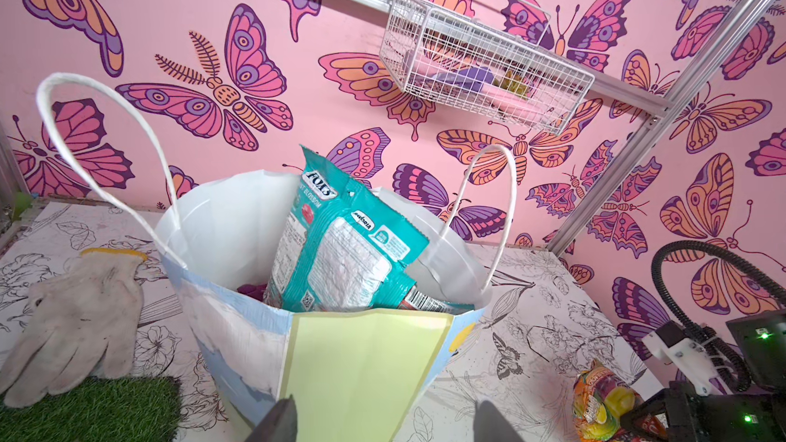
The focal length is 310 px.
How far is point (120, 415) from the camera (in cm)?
32.5
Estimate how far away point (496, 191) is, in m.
0.767
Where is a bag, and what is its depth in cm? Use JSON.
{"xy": [353, 363], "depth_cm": 20.6}
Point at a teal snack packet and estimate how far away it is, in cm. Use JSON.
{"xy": [350, 245], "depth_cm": 21.3}
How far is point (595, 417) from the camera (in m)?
0.422
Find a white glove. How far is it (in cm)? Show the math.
Position in the image: (85, 319)
Opposite edges: (52, 394), (114, 249)
Apparent size = √((114 − 52)² + (394 − 249)²) = 158 px
Real size ≈ 20.3 cm
Distance = focal length × real size / apparent size = 310 × 20.3 / 158 = 39.8 cm
